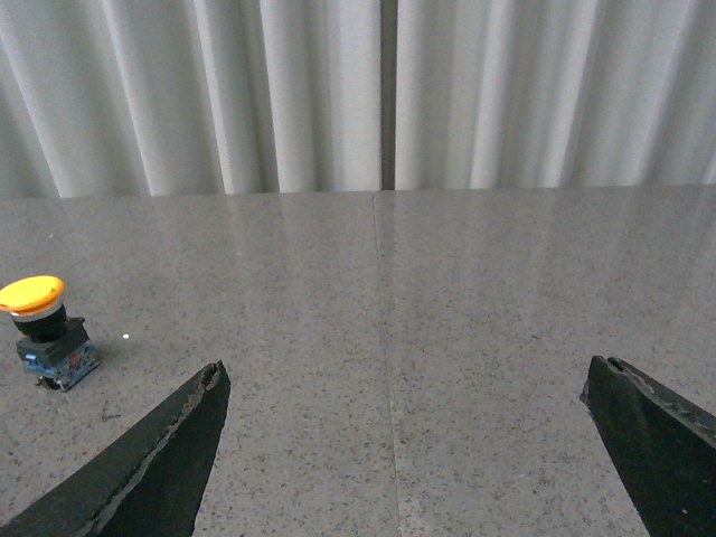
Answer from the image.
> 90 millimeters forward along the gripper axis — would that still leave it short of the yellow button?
Yes.
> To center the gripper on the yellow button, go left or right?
Left.
